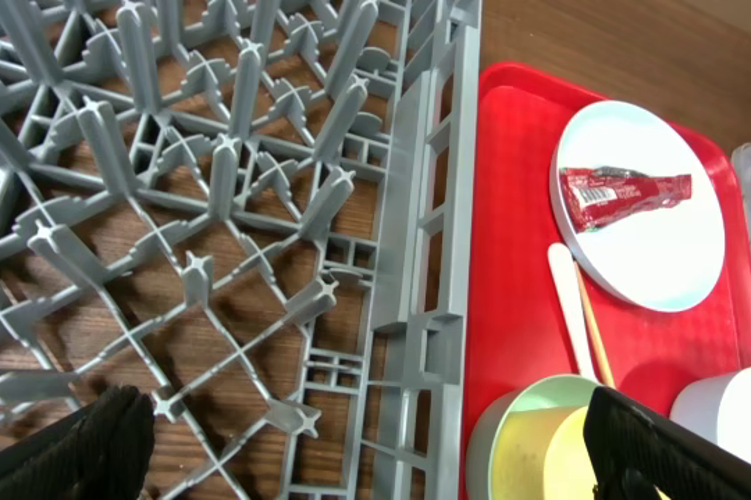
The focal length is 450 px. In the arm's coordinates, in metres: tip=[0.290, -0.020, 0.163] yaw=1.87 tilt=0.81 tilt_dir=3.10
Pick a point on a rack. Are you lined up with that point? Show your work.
Rack: pixel (203, 209)
Where the gripper would land if lowered straight down: (277, 397)
Gap right in the image ≈ -0.043 m
Gap up in the image ≈ 0.102 m
Image right, in the arm's axes = (cos(yaw), sin(yaw)) = (cos(1.87), sin(1.87)) = (-0.295, 0.956)
Image up, in the arm's axes = (-sin(yaw), cos(yaw)) = (-0.956, -0.295)
Move = gap right · image right + gap up · image up = -0.043 · (-0.295, 0.956) + 0.102 · (-0.956, -0.295) = (-0.085, -0.071) m
New position = tip + move = (0.290, -0.020) + (-0.085, -0.071) = (0.205, -0.091) m
Distance to move = √((-0.085)² + (-0.071)²) = 0.111 m
Lined up (within 0.02 m)? 0.111 ≥ 0.02, so no
